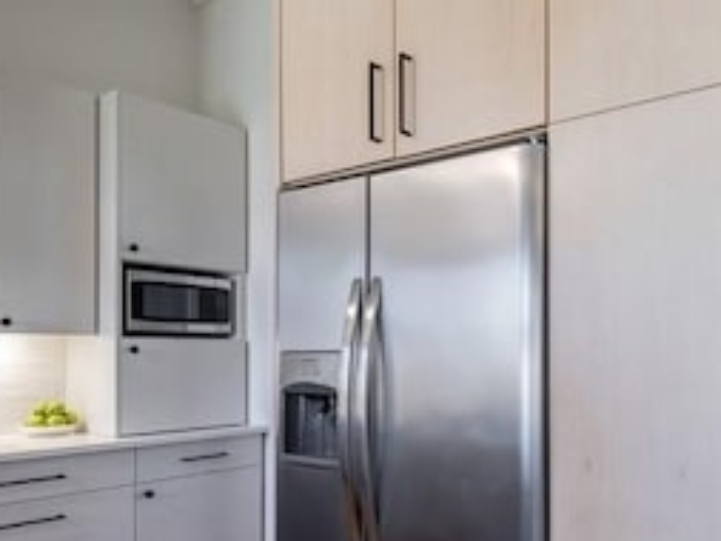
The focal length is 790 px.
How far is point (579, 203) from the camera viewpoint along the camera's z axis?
5.42 feet

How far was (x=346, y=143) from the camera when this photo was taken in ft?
7.26

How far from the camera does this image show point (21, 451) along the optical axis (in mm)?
3201

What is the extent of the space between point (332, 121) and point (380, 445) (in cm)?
90

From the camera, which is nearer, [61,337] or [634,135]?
[634,135]

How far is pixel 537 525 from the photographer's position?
5.42ft

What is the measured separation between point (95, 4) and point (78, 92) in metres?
0.69

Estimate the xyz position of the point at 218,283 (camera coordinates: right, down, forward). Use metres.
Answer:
(-0.64, 0.08, 3.97)

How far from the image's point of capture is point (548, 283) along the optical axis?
5.59 feet

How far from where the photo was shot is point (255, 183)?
161 inches

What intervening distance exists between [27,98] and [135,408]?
135cm

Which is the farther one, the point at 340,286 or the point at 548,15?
the point at 340,286

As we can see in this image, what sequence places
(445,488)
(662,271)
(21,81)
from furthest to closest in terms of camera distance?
(21,81), (445,488), (662,271)

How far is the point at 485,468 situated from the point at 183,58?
3378mm

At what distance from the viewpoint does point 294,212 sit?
2315 mm

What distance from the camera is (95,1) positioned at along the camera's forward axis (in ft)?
14.0

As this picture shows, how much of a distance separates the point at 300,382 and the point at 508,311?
74cm

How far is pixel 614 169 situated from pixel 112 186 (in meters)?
2.60

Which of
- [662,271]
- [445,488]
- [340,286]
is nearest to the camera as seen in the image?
[662,271]

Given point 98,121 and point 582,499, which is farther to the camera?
point 98,121

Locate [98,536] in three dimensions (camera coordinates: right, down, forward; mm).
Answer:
(-1036, 1104, 3371)

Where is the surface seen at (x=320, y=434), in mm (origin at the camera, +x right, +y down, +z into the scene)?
(-94, 455, 2177)

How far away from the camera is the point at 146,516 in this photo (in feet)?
11.6
